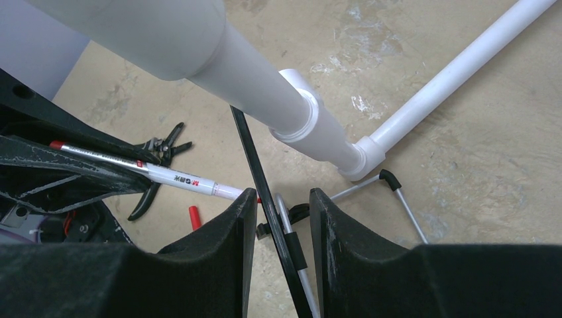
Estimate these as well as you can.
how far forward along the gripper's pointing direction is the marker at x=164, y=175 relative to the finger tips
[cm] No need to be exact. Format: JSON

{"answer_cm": 3}

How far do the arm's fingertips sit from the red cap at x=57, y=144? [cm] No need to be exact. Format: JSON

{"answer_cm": 14}

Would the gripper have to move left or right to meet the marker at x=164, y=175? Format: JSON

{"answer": "left"}

